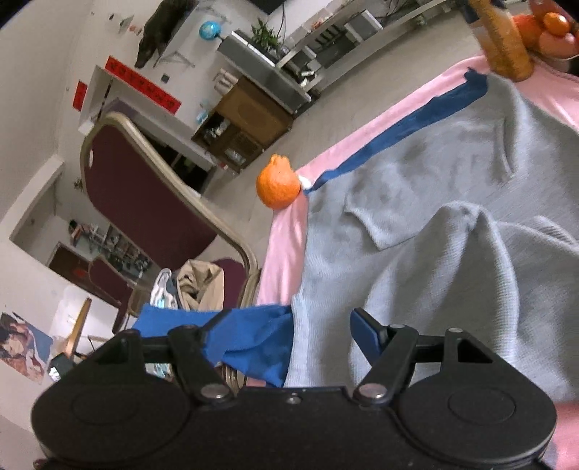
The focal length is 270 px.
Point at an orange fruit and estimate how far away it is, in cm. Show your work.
Position in the image: (277, 186)
Endpoints: (263, 168), (294, 201)
Size in the image = sqrt((294 - 263)^2 + (201 - 168)^2) = 45 px
True size ≈ 9.5 cm
Distance from the camera = focal length * true size / size in the image = 270 * 9.5 / 45 = 57.0 cm
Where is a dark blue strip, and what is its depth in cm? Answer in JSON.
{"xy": [398, 133], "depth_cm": 41.1}
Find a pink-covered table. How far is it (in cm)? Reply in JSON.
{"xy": [282, 246], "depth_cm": 51.3}
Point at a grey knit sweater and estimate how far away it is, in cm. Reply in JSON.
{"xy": [434, 231], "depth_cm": 23.1}
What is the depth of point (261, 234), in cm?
158.8
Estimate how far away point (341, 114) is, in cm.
158.1
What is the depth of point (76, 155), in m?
2.776
